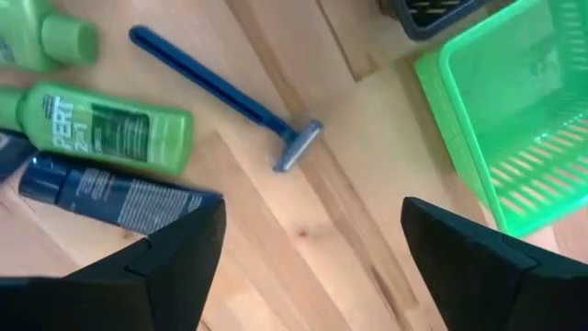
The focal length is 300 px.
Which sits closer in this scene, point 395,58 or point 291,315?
point 395,58

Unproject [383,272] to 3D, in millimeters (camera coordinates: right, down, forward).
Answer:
(70, 83, 230)

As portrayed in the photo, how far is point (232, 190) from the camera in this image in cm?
19.8

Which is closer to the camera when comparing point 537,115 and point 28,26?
point 28,26

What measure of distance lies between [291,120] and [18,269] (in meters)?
0.211

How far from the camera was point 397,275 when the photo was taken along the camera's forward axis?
23.1 cm

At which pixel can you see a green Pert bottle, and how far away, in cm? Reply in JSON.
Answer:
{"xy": [101, 124], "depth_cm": 15.3}

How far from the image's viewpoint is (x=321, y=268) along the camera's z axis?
0.732ft

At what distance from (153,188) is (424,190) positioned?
17.8cm

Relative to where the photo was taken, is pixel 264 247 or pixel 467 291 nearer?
pixel 467 291

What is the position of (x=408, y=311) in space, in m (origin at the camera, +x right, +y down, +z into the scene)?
(0.095, 0.120, 0.244)

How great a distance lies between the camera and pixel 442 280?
84 mm

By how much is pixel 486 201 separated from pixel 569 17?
129 millimetres

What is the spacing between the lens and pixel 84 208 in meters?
0.167

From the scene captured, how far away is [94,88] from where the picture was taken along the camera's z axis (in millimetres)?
171

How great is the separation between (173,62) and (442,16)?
13.5cm

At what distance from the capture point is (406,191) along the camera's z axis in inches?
8.26

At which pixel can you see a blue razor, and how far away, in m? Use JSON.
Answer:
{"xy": [230, 92], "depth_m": 0.172}

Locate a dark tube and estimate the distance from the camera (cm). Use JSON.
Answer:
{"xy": [120, 199], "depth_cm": 17.1}

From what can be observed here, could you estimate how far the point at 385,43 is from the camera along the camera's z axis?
17.8cm
